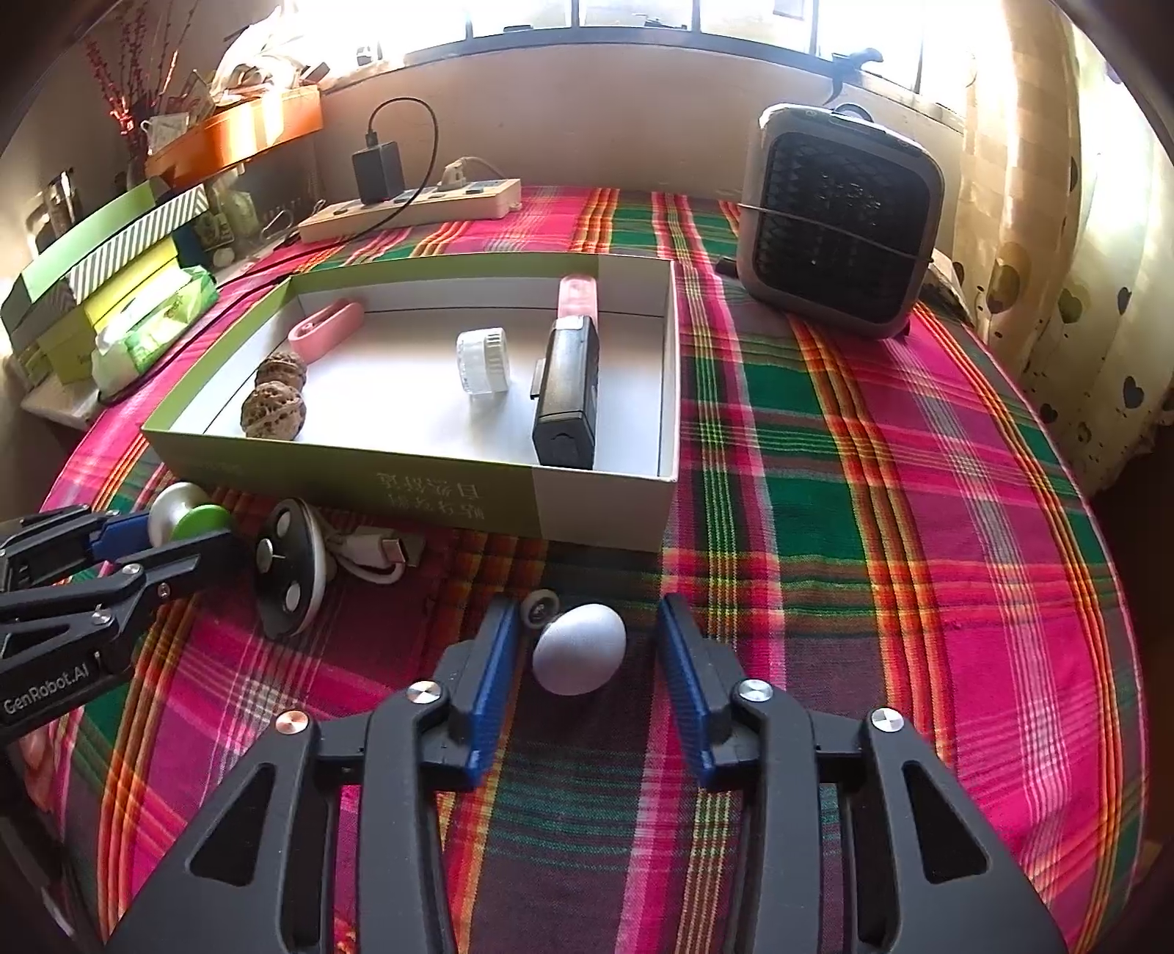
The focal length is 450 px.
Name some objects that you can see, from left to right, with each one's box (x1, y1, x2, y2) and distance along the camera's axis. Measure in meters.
green cardboard box: [142, 252, 679, 551], 0.178 m
black and white disc: [254, 498, 327, 641], 0.116 m
pink plastic object: [288, 299, 365, 364], 0.207 m
white power strip: [298, 178, 522, 242], 0.351 m
black plastic device: [352, 137, 405, 205], 0.345 m
white plastic cap: [456, 327, 509, 395], 0.169 m
white egg-shaped object: [532, 604, 626, 696], 0.103 m
black plastic device: [533, 316, 599, 470], 0.144 m
pink plastic object: [557, 275, 598, 323], 0.195 m
black portable heater: [737, 105, 944, 338], 0.179 m

